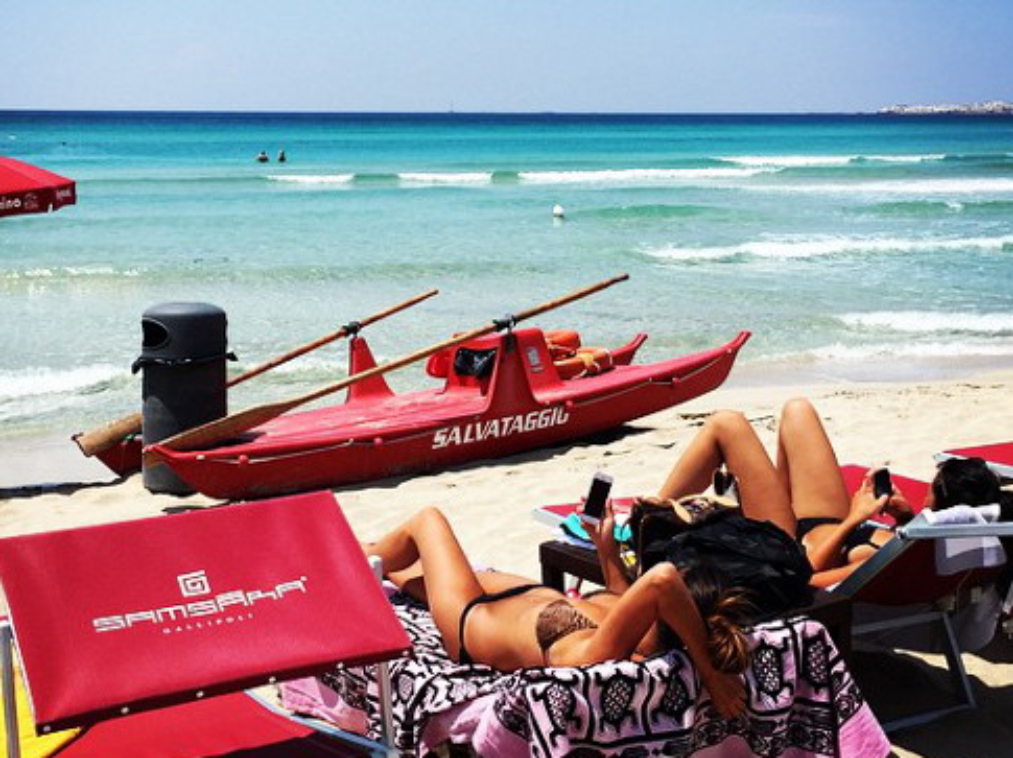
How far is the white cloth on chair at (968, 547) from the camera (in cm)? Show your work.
Edges: (920, 517), (999, 506)
Physical span ≈ 25.0 cm
Apparent span = sqrt((999 - 920)^2 + (517 - 506)^2) = 80 px
Focal length ≈ 1400 px
Distance = focal length * physical span / apparent span = 1400 * 25.0 / 80 = 437.5 cm
